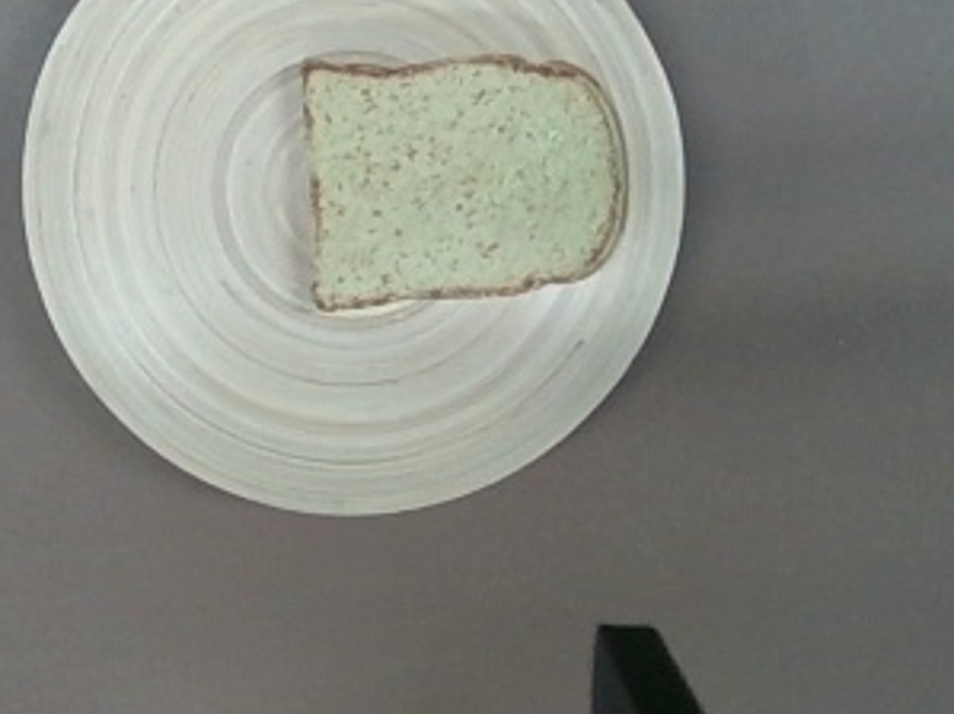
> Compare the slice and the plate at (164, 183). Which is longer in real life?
the plate
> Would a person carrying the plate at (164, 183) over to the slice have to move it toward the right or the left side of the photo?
right
